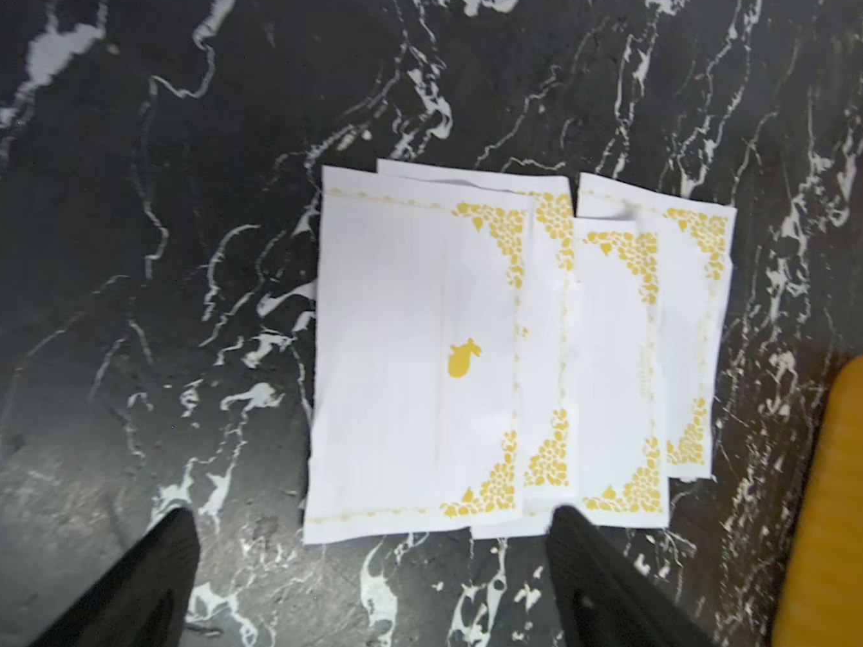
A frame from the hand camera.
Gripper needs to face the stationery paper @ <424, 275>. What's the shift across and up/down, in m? right: 0.022 and up: 0.007
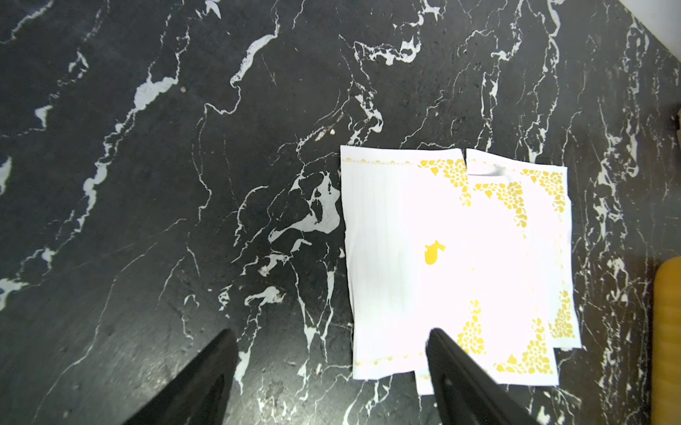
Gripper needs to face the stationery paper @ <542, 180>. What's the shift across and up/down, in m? right: 0.187 and up: 0.012
